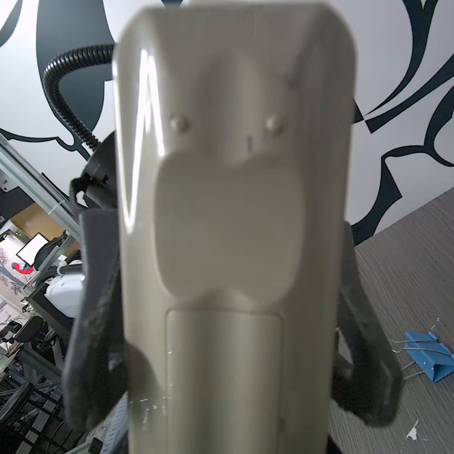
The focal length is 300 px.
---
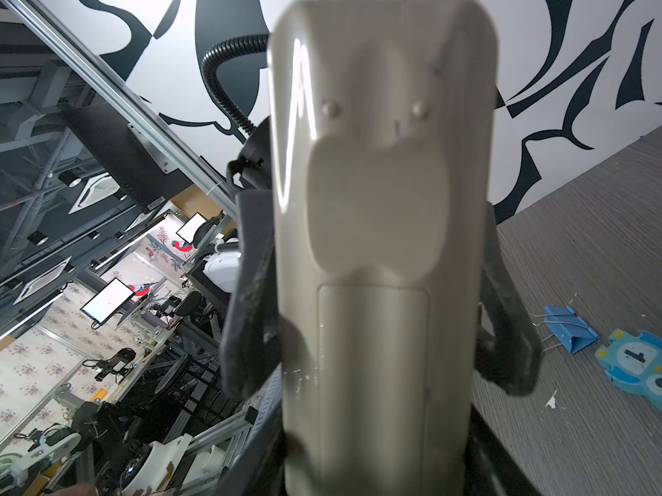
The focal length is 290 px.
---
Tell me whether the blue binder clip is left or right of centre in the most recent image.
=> right
